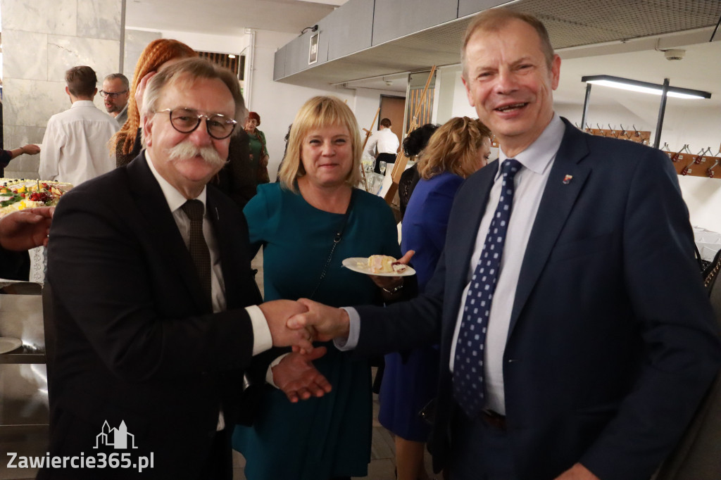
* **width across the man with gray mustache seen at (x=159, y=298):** 0.48 m.
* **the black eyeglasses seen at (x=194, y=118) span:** 0.15 m.
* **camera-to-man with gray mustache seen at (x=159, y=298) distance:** 1.43 m.
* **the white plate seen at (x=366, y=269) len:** 0.18 m.
